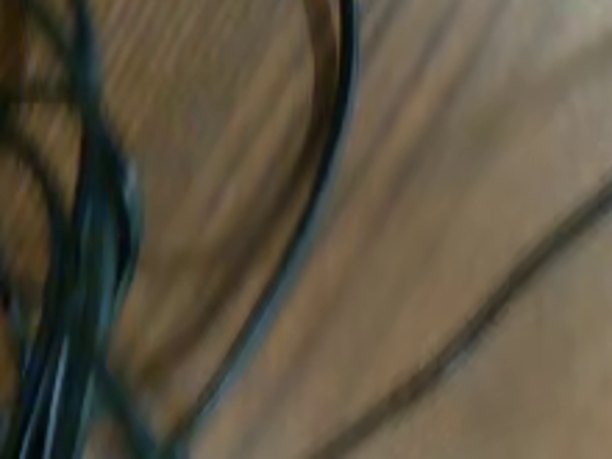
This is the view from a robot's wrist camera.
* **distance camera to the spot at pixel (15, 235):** 16.4 centimetres
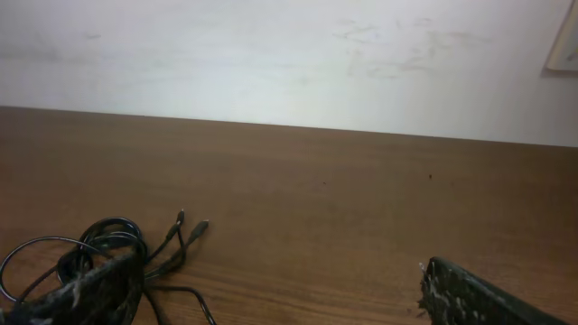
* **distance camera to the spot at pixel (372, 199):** 40.6 centimetres
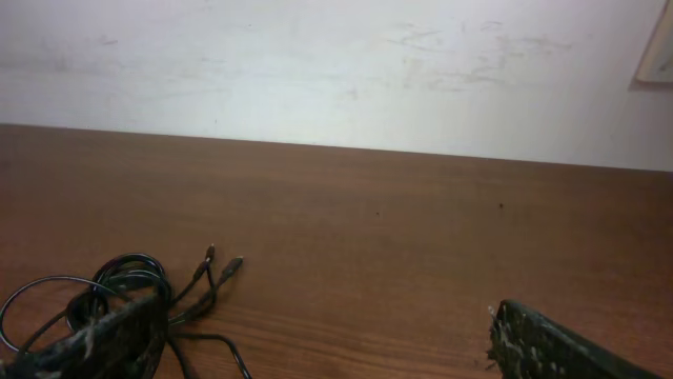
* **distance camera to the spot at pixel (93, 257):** 36.7 centimetres
